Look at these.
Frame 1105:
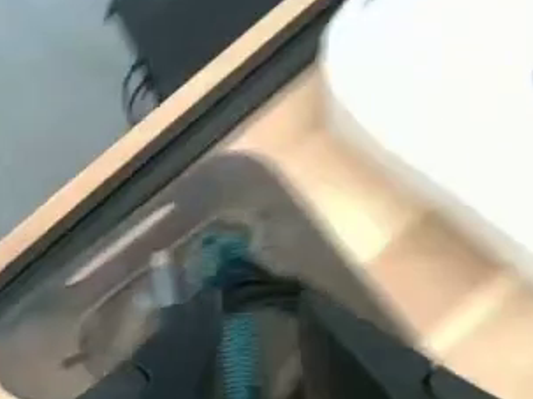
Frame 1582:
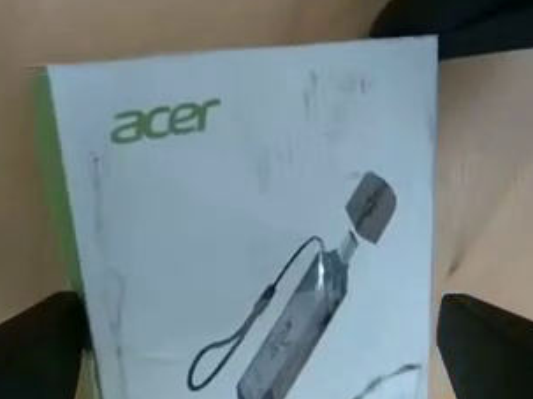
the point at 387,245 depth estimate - 5.1 in
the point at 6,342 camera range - 3.1 in
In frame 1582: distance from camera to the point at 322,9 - 5.1 in
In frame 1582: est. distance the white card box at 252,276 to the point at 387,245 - 1.4 in
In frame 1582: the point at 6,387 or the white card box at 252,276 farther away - the white card box at 252,276
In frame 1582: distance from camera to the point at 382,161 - 4.9 in
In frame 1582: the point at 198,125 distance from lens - 3.8 in
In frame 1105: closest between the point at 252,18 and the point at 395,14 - the point at 395,14
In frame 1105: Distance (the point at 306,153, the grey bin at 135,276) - 4.3 in
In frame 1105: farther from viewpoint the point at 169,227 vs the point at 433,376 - the point at 169,227
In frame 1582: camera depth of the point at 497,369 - 3.6 in
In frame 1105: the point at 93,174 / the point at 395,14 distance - 6.4 in
